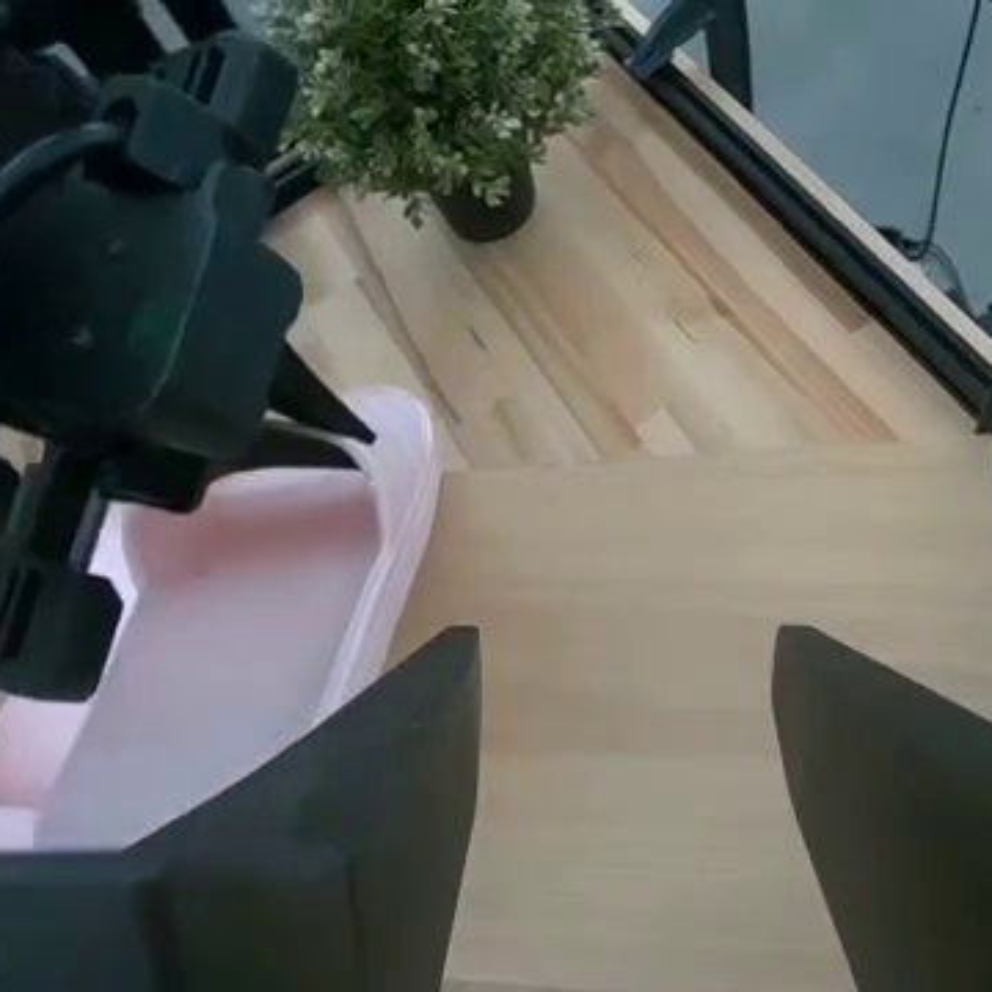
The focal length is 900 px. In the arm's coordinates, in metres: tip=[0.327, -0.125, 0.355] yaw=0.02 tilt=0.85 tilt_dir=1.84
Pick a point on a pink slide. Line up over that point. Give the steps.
Pink slide: at (265, 580)
Spot straight below the gripper: (763, 840)
Offset right in the image ≈ -0.165 m
Offset up in the image ≈ 0.086 m
Image right, in the arm's axes = (cos(yaw), sin(yaw)) = (cos(0.02), sin(0.02)) = (1.000, 0.020)
Image up, in the arm's axes = (-sin(yaw), cos(yaw)) = (-0.020, 1.000)
Move = offset right × image right + offset up × image up = -0.165 × (1.000, 0.020) + 0.086 × (-0.020, 1.000) = (-0.167, 0.083) m
Goal = tip + move = (0.327, -0.125) + (-0.167, 0.083) = (0.160, -0.042) m
Length of the move = √((-0.167)² + 0.083²) = 0.186 m
Lined up before the move (within 0.02 m)? 0.186 ≥ 0.02, so no
